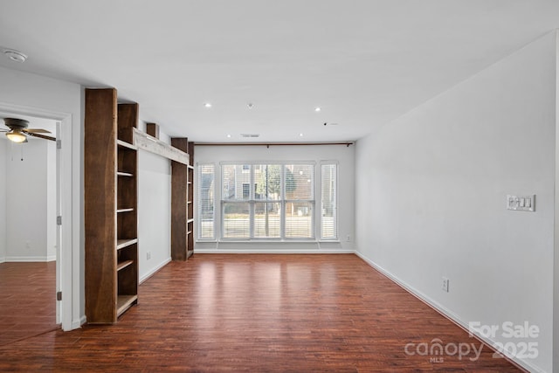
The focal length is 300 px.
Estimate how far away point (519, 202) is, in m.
2.40
